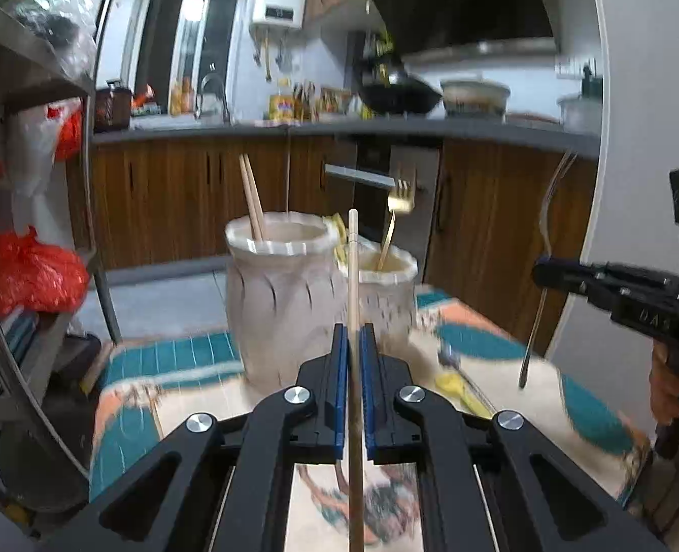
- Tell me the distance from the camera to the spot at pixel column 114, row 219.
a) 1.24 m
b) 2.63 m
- a
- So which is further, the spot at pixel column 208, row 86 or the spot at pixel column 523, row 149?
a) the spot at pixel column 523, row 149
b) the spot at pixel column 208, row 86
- b
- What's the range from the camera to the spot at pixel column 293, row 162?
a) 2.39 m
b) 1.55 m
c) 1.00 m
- b
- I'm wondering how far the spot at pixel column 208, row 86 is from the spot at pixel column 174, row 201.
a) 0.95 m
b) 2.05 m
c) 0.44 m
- a
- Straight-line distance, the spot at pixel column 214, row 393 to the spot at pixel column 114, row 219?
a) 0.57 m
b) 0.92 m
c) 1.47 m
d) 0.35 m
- c
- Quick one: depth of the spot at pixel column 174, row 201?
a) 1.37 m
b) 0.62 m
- a
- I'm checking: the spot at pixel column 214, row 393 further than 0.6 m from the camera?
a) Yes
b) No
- b
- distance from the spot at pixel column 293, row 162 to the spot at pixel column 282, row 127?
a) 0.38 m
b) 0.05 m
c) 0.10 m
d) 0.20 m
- d
